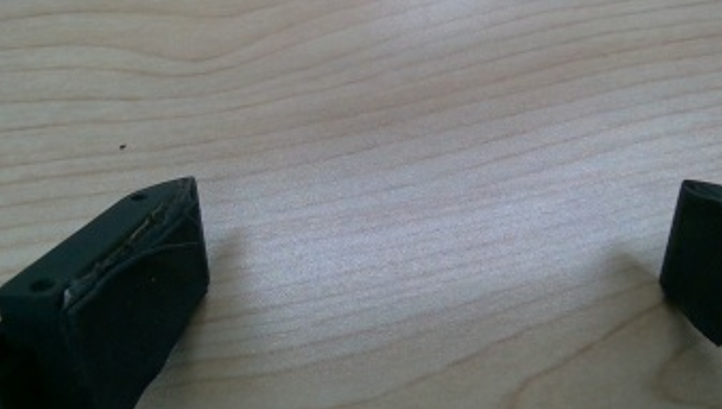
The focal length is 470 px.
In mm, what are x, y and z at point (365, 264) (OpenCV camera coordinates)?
(1, 12, 97)

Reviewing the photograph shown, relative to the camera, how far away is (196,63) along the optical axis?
11.9 centimetres

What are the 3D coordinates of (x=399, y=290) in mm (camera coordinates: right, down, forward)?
(8, 17, 95)

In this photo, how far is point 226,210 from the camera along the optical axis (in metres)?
0.104

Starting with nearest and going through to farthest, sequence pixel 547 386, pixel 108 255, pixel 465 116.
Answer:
pixel 108 255
pixel 547 386
pixel 465 116

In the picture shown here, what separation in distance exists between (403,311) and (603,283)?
0.041 meters

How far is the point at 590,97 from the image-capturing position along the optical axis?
110 mm

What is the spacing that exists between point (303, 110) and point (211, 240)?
3.7cm

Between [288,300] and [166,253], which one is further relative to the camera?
[288,300]

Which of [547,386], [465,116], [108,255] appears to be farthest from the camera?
[465,116]

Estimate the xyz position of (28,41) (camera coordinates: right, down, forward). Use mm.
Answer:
(-88, -43, 125)

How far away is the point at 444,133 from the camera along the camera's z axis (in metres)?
0.108

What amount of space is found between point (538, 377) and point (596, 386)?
0.011 m

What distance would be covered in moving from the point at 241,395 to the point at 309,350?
1.5 cm

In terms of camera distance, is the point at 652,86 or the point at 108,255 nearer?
the point at 108,255

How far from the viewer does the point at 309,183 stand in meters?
0.105

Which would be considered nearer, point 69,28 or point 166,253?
point 166,253

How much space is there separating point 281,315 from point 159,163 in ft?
0.152

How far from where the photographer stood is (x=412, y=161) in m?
0.106

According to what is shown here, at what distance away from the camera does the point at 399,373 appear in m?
0.089

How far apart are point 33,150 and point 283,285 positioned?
0.229 feet

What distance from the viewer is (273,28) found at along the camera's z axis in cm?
12.3

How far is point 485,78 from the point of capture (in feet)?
0.371
